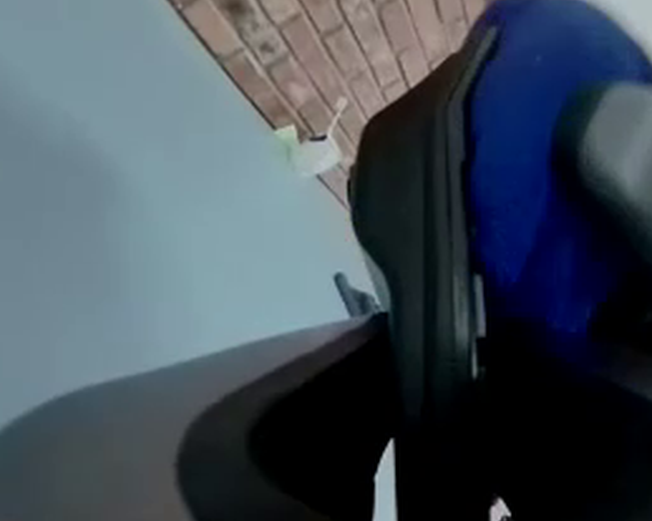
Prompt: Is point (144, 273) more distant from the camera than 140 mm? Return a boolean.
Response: true

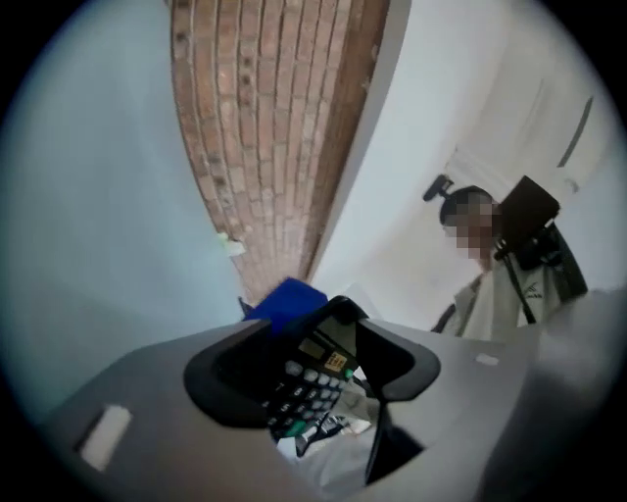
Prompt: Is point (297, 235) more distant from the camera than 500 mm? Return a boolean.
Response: true

